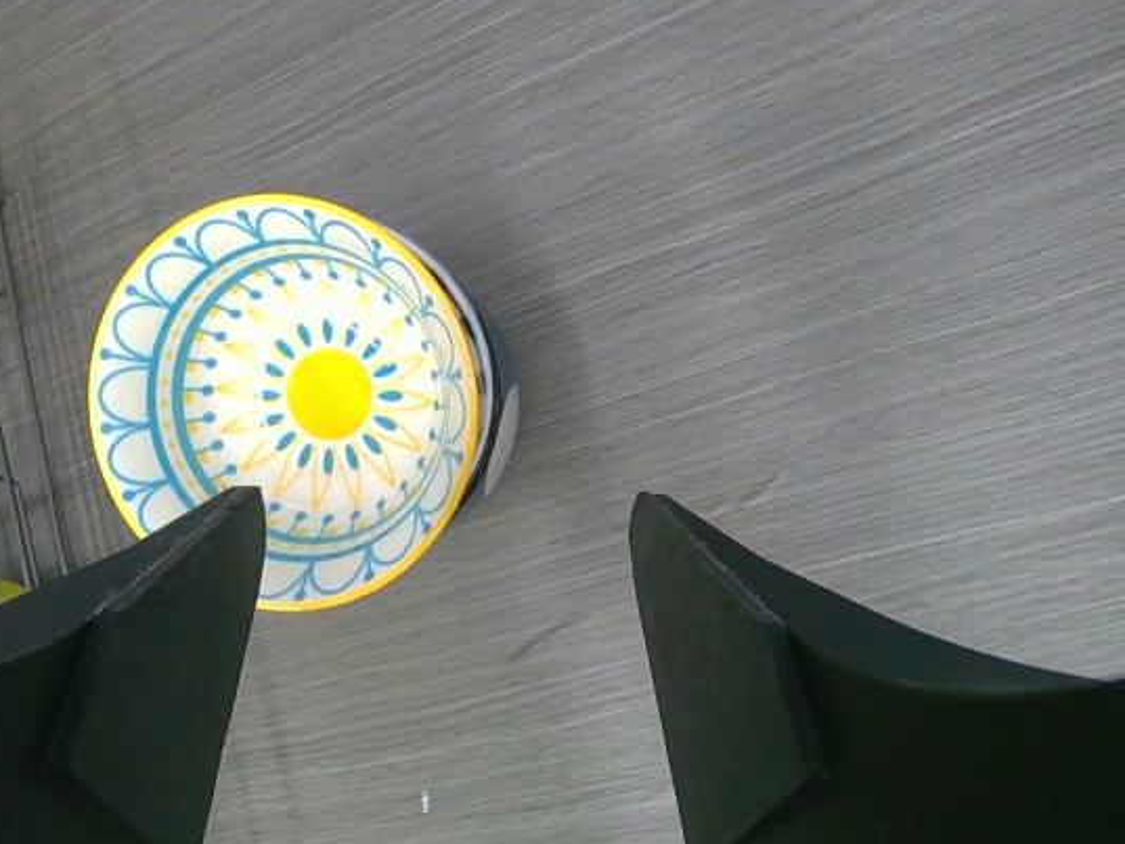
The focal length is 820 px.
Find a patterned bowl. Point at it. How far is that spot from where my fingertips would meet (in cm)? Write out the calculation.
Where the fingertips would meet: pixel (442, 508), depth ≈ 14.9 cm
Patterned bowl: pixel (279, 352), depth ≈ 28.3 cm
Forward = object depth - fingertip depth = 28.3 - 14.9 = 13.4 cm
Right of the fingertips ≈ -5.8 cm
Down from the fingertips ≈ -3.7 cm
Straight-line distance = √(forward² + right² + down²) = √(13.4² + (-5.8)² + (-3.7)²) = 15.1 cm
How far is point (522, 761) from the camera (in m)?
0.326
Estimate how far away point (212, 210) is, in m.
0.238
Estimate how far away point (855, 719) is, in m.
0.066
